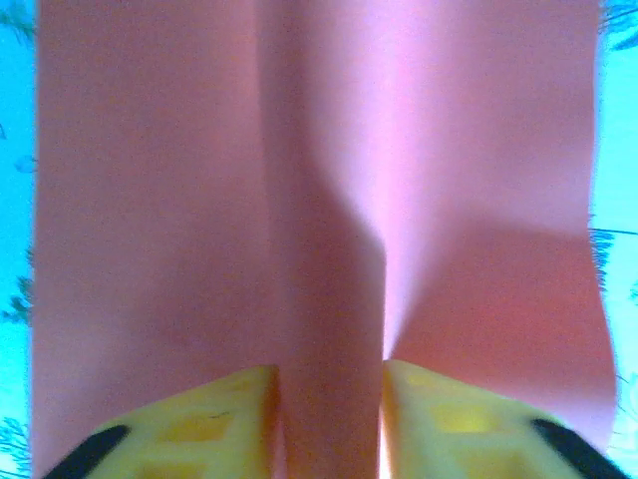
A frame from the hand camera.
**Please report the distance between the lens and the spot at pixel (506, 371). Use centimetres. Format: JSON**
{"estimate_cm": 10.1}

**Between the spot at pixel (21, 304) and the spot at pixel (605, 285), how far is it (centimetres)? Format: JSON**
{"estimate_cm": 15.3}

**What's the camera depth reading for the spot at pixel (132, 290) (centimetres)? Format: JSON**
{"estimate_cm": 10.1}

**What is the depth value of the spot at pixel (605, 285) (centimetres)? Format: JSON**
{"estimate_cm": 9.8}

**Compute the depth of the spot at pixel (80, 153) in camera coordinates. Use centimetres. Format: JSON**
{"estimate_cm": 9.7}

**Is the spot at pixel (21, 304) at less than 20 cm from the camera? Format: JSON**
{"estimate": true}

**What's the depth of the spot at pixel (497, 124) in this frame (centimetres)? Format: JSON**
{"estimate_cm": 9.4}

